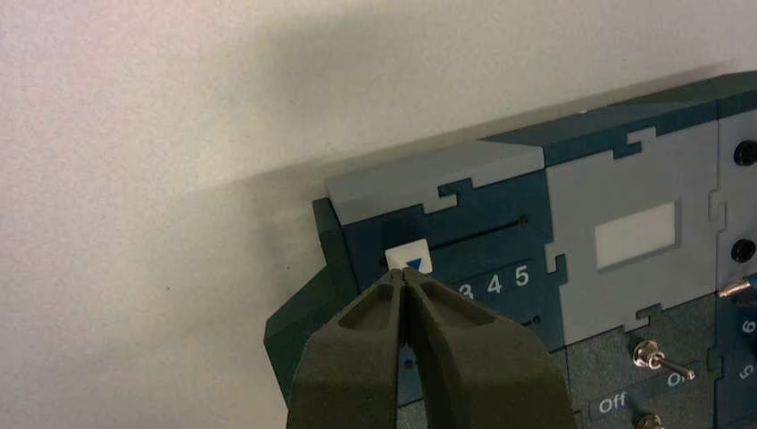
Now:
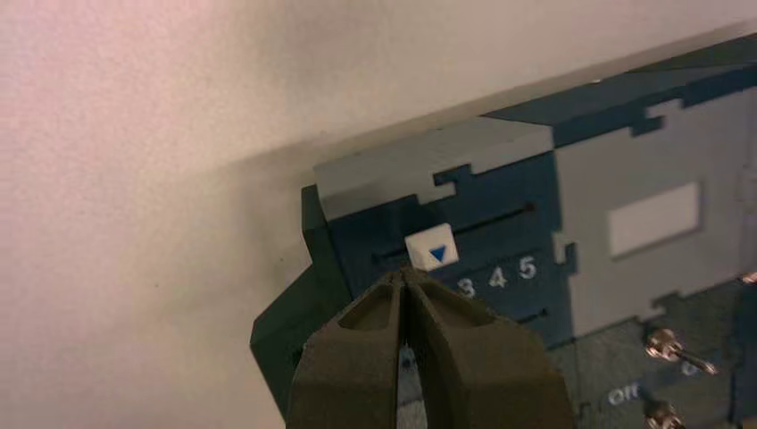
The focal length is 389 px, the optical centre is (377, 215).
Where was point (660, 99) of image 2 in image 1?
[638, 127]
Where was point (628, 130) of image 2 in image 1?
[611, 153]
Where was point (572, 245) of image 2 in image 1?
[562, 256]
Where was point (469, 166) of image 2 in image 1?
[470, 180]
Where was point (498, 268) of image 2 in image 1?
[495, 275]
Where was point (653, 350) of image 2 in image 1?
[639, 360]
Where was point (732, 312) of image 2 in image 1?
[710, 325]
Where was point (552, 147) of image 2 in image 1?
[543, 165]
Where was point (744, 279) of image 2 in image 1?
[720, 293]
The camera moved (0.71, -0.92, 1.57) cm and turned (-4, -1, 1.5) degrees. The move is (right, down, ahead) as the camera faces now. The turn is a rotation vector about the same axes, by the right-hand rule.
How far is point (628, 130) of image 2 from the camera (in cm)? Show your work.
In image 1: (611, 153)
Lens distortion: small
Corrected for the turn = (611, 153) rotated by (4, 1, -1.5) degrees = (622, 118)
Parallax in y = 118 - 130 = -12 px
Pixels from centre = 118 - 215 = -97 px
Depth = (focal length * move down - pixels from centre * move ahead) / parallax = (389 * (-0.92) - (-97) * 1.57) / (-12) = (-357.88 - (-152.29)) / (-12) = -205.59 / (-12) = 17.1 cm
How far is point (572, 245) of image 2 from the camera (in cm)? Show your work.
In image 1: (562, 256)
Lens distortion: small
Corrected for the turn = (562, 256) rotated by (4, 1, -1.5) degrees = (570, 224)
Parallax in y = 224 - 245 = -21 px
Pixels from centre = 224 - 215 = 9 px
Depth = (focal length * move down - pixels from centre * move ahead) / parallax = (389 * (-0.92) - 9 * 1.57) / (-21) = (-357.88 - 14.13) / (-21) = -372.01 / (-21) = 17.7 cm
